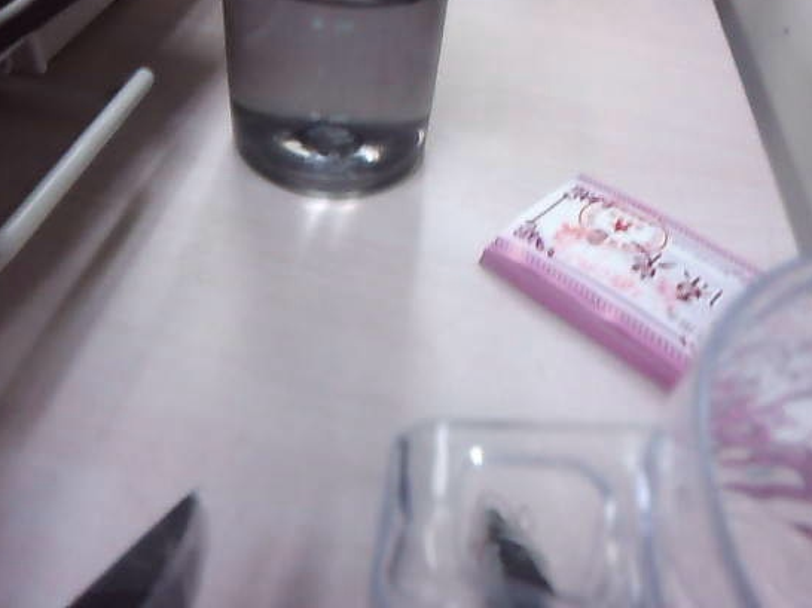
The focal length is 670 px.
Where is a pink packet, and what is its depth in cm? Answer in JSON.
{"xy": [614, 266], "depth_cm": 21.0}
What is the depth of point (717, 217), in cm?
24.5
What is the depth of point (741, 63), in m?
0.405
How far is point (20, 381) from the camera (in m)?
0.168
